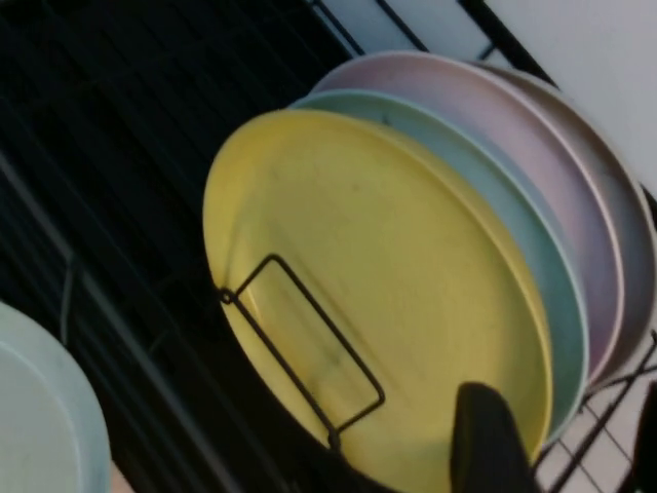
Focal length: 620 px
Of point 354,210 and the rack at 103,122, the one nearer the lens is point 354,210.
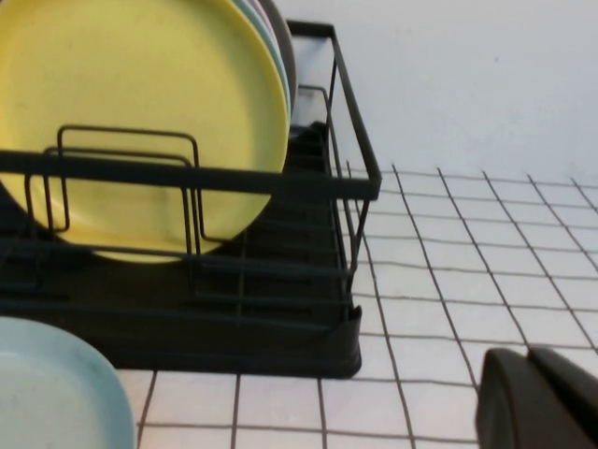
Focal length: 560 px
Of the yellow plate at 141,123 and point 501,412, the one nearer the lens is point 501,412.
